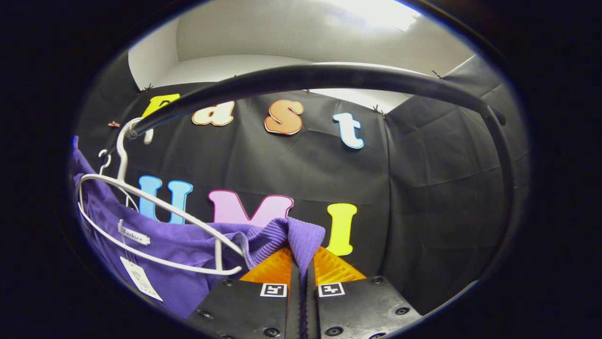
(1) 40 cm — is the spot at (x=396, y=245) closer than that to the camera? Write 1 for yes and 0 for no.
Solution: 0
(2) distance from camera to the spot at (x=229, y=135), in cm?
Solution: 67.5 cm.
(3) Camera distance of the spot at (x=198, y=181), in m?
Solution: 0.555 m.
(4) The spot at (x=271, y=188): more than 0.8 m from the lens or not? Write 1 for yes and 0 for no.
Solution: 0
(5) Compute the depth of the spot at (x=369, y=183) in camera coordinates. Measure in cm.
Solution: 77.3 cm.
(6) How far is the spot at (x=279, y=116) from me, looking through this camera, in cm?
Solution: 79.1 cm.
